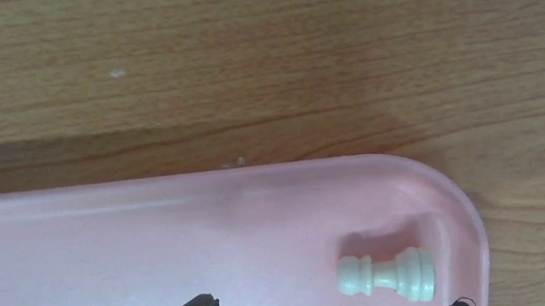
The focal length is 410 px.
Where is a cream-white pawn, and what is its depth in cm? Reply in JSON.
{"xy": [410, 273], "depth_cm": 11.4}
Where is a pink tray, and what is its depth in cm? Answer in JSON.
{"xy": [101, 259], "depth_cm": 11.6}
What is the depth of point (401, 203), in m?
0.120
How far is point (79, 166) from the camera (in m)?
0.111
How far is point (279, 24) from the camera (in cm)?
10.6
